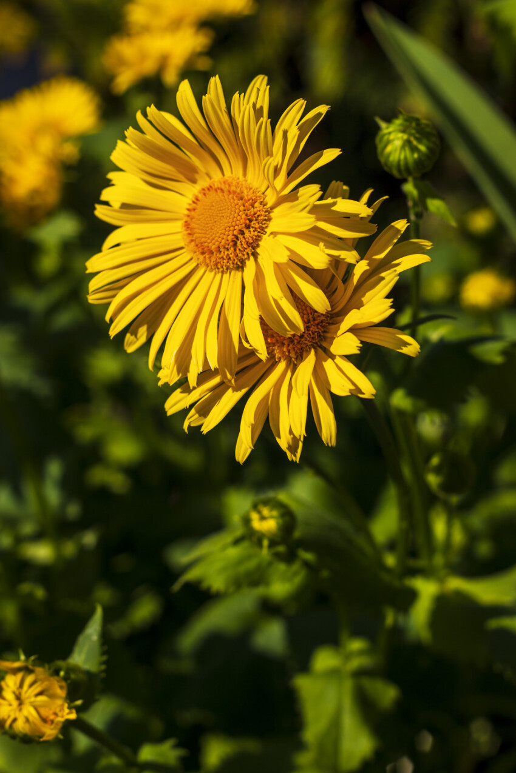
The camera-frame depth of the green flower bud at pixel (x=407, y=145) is 20.1 cm.
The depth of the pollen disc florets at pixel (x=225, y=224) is 19.4 cm.
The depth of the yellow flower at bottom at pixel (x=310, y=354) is 19.0 cm.
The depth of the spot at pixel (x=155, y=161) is 20.0 cm.
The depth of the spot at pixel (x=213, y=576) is 22.9 cm.
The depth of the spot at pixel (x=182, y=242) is 20.5 cm.
